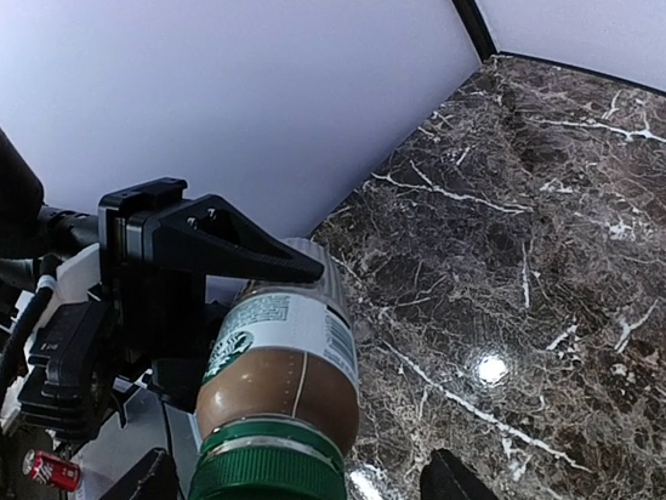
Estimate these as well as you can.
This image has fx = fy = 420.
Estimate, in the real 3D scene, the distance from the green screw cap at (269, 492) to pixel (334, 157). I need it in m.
About 0.663 m.

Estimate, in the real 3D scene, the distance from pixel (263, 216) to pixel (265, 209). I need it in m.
About 0.014 m.

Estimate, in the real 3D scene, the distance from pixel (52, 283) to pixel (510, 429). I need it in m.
About 0.388 m.

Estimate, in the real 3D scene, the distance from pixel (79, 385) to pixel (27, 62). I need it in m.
About 0.534 m.

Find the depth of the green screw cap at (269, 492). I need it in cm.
About 8.0 cm from the camera.

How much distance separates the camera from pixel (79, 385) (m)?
Its depth is about 0.106 m.

